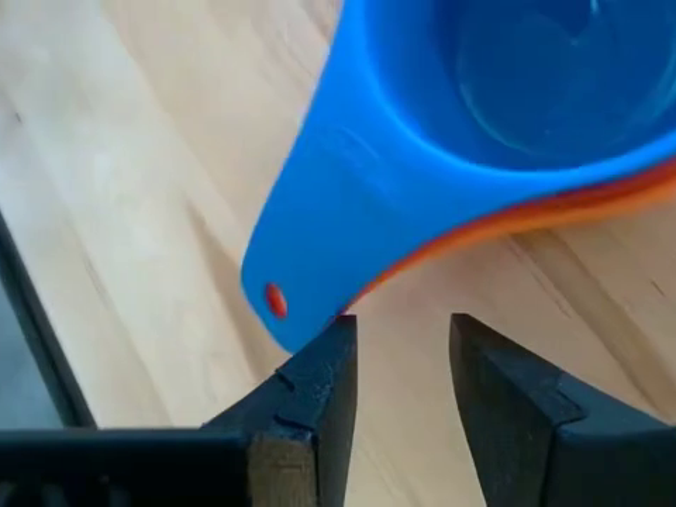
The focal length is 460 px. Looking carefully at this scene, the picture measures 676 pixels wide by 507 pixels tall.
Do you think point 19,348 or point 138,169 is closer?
point 138,169

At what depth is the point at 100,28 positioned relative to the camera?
0.766 feet

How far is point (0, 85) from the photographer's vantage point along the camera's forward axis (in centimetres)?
28.4

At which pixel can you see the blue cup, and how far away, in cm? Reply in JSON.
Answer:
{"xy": [540, 85], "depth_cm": 12.2}

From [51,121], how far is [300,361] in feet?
0.815

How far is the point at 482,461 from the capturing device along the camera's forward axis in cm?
8.3

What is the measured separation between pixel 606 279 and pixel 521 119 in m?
0.050

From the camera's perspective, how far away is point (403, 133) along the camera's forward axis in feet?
0.280

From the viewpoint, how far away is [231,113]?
189mm

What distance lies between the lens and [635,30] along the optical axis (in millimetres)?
110

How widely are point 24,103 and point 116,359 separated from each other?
0.160m

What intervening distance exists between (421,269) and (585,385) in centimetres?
8.2

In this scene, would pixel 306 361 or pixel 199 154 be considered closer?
pixel 306 361

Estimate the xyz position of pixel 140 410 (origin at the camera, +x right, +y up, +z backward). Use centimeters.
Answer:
(-9.4, -7.5, -22.2)

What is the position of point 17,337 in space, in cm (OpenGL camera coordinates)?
(-18.2, -4.8, -27.0)

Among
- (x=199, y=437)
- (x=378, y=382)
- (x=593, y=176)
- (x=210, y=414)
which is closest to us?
(x=199, y=437)

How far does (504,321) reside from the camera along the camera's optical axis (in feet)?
0.440

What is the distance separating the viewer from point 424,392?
148 mm
